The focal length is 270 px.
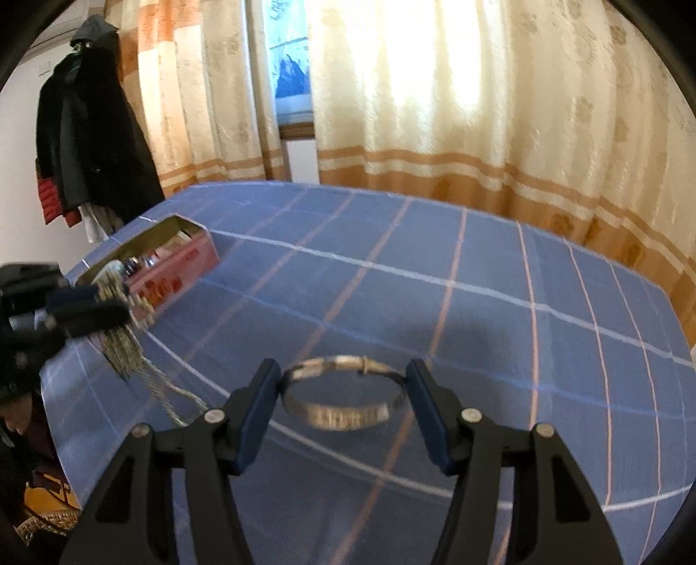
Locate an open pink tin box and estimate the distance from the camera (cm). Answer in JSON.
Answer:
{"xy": [174, 270], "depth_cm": 26.1}

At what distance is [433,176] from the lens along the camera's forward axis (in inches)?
25.36

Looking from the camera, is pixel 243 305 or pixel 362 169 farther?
pixel 362 169

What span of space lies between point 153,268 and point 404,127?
0.663 metres

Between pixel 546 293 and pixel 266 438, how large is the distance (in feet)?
0.976

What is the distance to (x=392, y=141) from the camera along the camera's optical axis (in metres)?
0.628

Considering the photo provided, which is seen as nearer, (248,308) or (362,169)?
(248,308)

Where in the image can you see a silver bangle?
(344, 400)

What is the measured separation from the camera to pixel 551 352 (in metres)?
0.174

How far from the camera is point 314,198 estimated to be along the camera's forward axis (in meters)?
0.422

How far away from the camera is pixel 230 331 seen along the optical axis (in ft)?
0.732

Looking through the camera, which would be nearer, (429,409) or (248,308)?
(429,409)

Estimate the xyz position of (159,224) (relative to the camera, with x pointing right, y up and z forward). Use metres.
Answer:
(-0.285, 0.114, 0.342)

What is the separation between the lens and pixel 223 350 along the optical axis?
0.206 metres

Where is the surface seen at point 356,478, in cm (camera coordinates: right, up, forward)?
(1.0, -10.6, 12.9)

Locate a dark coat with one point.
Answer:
(87, 144)

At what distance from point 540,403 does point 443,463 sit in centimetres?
14.3

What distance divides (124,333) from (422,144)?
28.39 inches

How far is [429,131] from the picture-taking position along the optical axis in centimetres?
56.0

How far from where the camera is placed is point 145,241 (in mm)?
333
